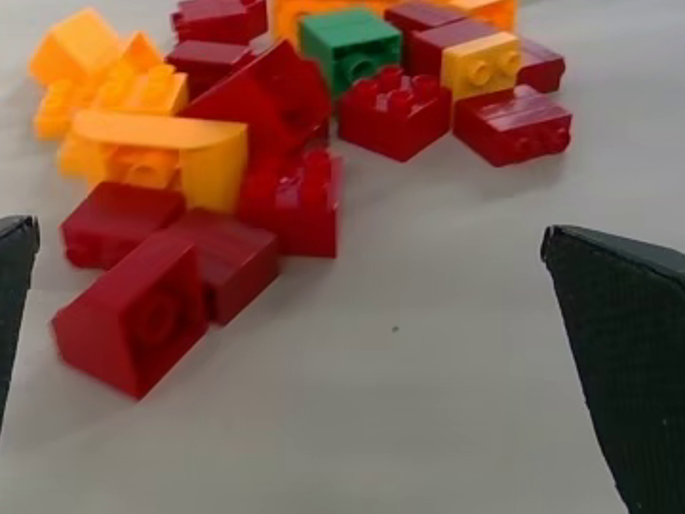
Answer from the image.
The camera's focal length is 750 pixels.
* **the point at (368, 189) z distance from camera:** 26.3 centimetres
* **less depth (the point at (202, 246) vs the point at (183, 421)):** the point at (183, 421)
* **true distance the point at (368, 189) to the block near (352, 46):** 5.9 centimetres
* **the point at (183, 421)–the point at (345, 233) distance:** 8.7 centimetres
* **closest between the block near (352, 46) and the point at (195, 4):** the block near (352, 46)
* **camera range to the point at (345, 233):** 24.4 centimetres
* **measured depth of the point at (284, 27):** 33.5 centimetres
